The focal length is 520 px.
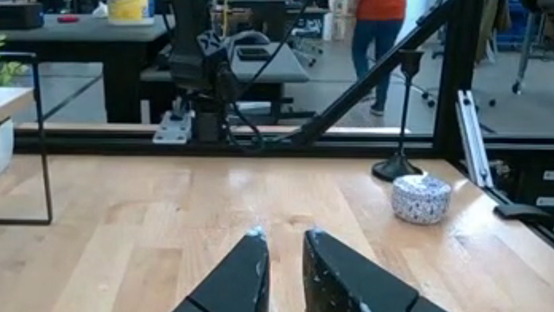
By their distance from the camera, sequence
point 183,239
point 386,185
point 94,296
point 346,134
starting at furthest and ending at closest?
point 346,134, point 386,185, point 183,239, point 94,296

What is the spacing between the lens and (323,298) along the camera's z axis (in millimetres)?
89

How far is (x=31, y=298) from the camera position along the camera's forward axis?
404mm

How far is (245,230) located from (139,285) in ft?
0.481

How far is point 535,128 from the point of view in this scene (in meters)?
3.765

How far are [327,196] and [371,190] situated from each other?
0.064 m

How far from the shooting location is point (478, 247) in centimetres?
54.0

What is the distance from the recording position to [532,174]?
2.727ft

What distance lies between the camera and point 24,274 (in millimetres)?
437

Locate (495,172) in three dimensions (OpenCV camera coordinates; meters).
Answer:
(0.338, 0.026, 0.831)

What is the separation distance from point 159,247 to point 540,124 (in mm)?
3928

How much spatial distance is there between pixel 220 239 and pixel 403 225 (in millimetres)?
204

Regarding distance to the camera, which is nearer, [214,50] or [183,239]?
[183,239]

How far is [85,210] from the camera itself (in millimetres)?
569

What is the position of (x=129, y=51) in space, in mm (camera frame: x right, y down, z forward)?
(-311, -219, 1063)

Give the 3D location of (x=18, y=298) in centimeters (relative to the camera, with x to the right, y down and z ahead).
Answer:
(-21.2, 11.7, 40.3)

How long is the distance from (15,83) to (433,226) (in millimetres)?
548

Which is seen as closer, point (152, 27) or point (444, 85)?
point (444, 85)

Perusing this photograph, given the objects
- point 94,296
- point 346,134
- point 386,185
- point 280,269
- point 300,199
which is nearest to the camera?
point 94,296

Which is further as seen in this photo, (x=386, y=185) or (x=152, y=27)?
(x=152, y=27)

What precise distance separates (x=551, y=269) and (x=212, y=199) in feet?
1.178

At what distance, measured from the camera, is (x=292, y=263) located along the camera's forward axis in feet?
1.601

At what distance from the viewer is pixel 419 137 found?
85.4cm
